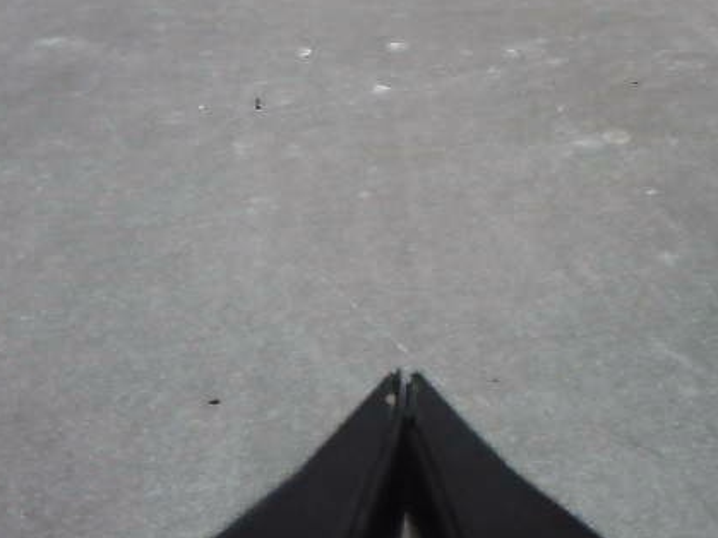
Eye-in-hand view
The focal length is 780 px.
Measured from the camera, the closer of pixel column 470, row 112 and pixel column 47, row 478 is pixel column 47, row 478.
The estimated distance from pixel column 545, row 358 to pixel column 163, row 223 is 19.0 centimetres.
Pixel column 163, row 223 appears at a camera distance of 37.1 centimetres.
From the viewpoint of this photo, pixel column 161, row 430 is 26.9 centimetres away.
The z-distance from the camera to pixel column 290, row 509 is 8.8 centimetres.
